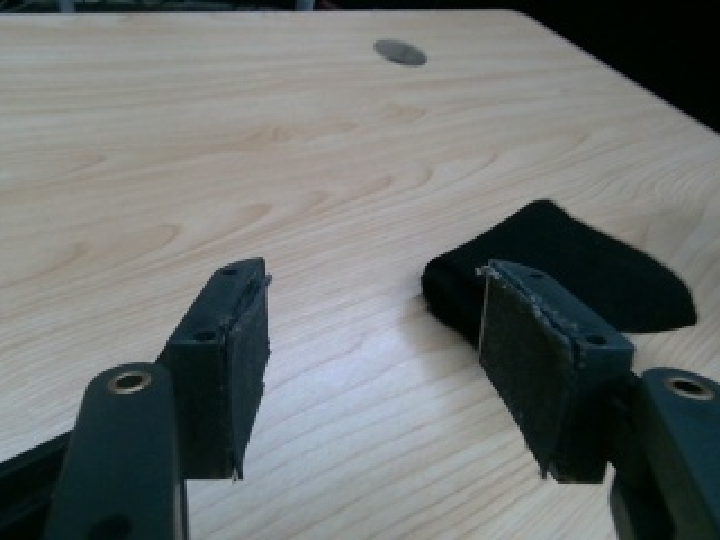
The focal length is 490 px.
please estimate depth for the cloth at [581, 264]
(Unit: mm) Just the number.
235

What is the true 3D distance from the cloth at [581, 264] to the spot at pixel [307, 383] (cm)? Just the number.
14.0

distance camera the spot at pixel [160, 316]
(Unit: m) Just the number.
0.197

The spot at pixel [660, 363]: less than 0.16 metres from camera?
nope

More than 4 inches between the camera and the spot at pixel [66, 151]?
yep

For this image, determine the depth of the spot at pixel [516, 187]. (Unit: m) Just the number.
0.332

